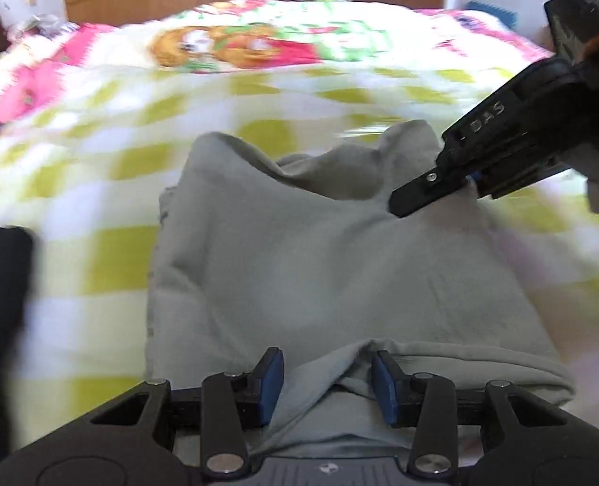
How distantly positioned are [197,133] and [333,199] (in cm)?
16.7

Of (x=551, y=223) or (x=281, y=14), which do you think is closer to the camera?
(x=551, y=223)

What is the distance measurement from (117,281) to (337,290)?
0.14m

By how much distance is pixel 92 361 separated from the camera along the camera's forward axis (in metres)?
0.16

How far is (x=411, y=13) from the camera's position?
0.85 metres

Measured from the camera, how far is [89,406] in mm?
145

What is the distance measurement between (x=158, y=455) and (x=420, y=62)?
64.4cm

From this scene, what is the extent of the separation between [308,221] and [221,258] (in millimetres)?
59

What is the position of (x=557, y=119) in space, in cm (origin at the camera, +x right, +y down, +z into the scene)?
(12.4, -6.5, 13.2)

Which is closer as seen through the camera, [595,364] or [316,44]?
[595,364]

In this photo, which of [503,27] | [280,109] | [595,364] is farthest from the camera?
[503,27]

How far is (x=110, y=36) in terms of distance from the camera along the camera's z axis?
28.43 inches

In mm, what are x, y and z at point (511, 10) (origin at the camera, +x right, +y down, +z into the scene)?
(1430, -1712, 1757)

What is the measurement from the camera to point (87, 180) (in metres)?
0.27

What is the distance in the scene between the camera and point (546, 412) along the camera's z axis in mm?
65

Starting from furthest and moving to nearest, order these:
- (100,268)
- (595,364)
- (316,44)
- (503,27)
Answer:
(503,27)
(316,44)
(100,268)
(595,364)

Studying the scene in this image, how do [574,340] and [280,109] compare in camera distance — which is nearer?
[574,340]

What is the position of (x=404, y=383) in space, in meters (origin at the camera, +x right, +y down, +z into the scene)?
(0.032, 0.043, 0.099)

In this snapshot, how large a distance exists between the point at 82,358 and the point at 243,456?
0.16 meters

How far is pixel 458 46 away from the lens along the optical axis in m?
0.63

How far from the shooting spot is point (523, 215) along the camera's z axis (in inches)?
9.63

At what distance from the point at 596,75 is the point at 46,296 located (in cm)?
34.4

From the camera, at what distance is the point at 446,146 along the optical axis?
0.18 meters
